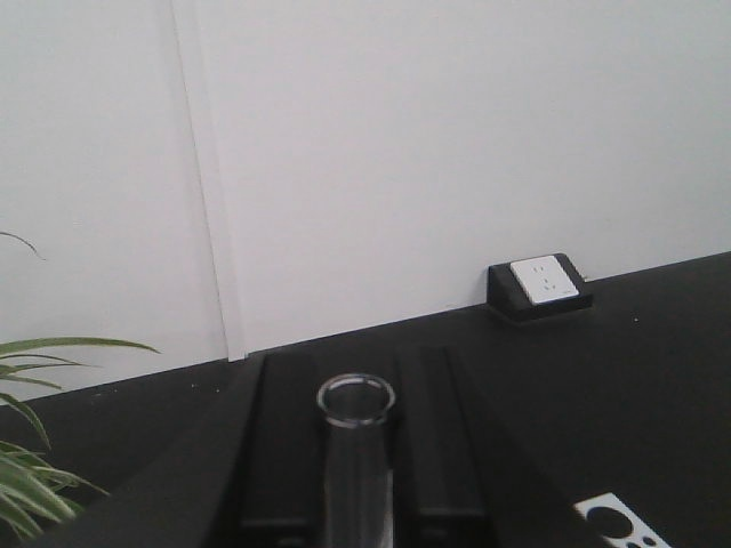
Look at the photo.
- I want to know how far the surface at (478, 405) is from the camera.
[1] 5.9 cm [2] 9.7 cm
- [2]
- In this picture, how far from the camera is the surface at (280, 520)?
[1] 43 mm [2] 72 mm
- [2]
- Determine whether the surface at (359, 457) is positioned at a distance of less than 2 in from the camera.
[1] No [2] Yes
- [1]
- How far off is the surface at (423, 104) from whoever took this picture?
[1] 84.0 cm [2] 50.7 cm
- [1]
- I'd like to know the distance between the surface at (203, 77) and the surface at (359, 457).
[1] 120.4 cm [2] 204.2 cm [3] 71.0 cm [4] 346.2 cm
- [3]
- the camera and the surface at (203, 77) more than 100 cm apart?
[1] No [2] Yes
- [1]
